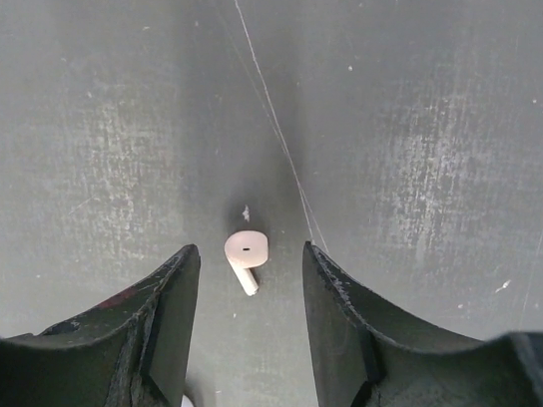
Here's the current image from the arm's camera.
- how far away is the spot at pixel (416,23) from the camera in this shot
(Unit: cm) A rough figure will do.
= 13
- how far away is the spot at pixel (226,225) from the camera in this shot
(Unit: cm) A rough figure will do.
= 17
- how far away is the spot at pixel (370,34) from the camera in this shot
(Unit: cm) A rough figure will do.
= 14
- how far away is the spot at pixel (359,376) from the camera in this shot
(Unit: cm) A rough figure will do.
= 7
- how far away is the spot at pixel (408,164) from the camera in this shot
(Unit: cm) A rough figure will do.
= 15
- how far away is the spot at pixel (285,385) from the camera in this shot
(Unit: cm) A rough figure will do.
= 20
